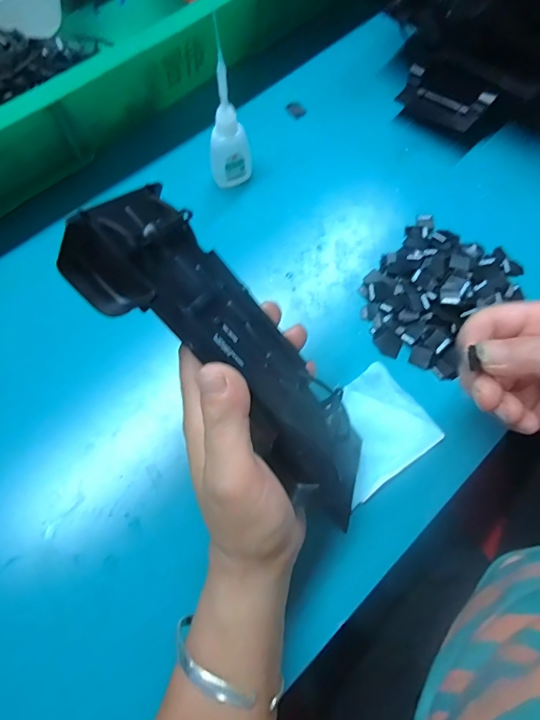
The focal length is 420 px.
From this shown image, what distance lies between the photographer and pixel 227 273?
23.1 centimetres

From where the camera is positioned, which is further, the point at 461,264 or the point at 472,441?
the point at 461,264

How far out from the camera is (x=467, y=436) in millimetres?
288

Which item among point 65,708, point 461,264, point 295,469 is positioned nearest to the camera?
point 295,469

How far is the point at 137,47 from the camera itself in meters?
0.333

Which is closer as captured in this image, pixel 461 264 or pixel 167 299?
pixel 167 299

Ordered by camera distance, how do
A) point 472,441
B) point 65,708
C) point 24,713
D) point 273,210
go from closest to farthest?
point 472,441
point 273,210
point 24,713
point 65,708

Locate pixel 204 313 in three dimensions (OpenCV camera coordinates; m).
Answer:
(-0.032, -0.022, 0.203)

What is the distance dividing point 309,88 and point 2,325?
346mm

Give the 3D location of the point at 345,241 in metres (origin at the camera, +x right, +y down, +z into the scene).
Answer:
(0.063, -0.099, 0.349)

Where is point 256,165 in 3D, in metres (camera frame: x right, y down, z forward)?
(-0.012, -0.176, 0.377)

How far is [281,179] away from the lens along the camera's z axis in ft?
1.233

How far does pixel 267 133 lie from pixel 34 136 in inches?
7.65

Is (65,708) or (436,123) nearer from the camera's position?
(436,123)

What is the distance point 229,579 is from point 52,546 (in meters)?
0.318

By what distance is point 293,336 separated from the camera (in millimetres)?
248

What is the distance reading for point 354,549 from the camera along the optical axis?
0.270 m

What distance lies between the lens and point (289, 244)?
13.71 inches

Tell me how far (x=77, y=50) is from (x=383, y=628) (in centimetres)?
55.6

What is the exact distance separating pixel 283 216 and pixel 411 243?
10.9cm

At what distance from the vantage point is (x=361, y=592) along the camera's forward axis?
262 mm

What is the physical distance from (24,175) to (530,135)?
17.08 inches

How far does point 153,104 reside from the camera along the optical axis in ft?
1.231
